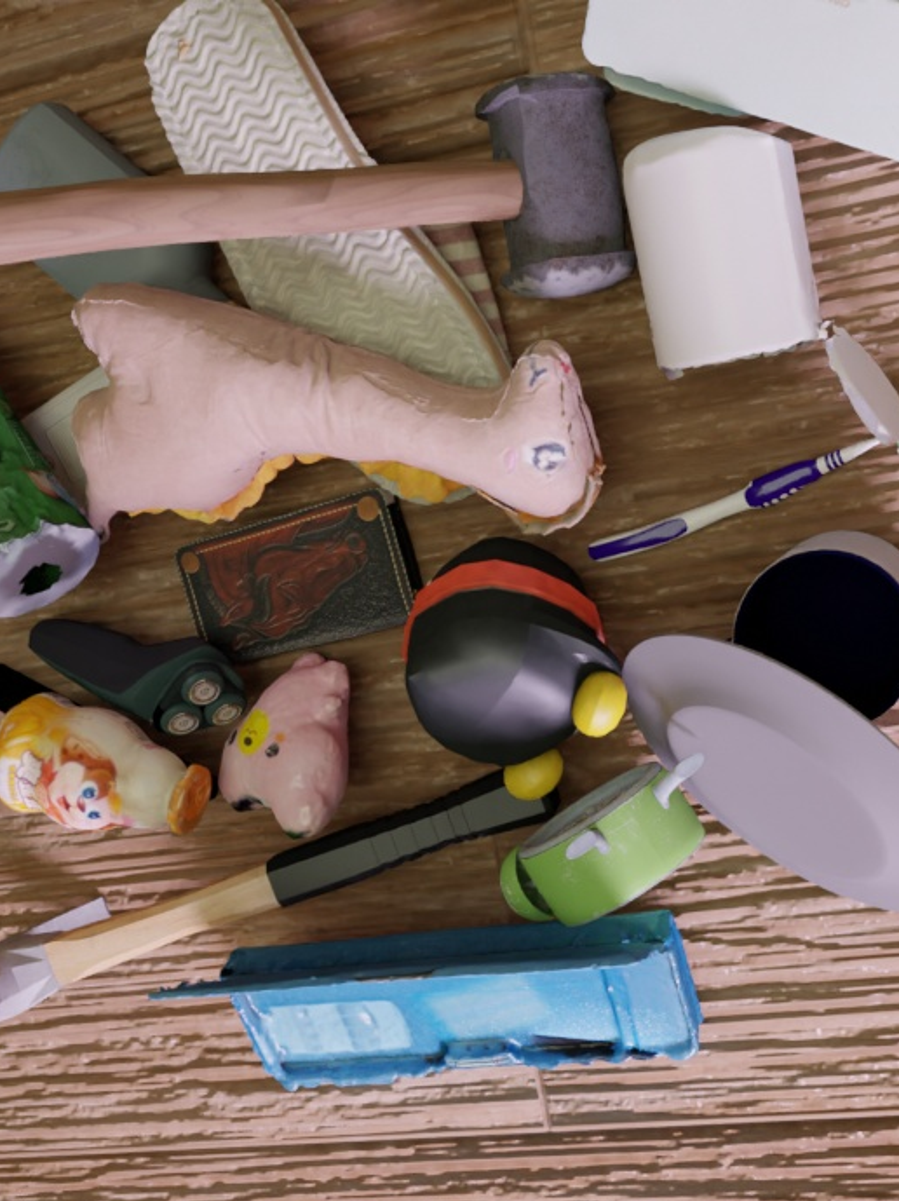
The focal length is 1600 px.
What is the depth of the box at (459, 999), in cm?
77.1
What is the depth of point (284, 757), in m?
0.791
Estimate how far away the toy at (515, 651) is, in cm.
75.8
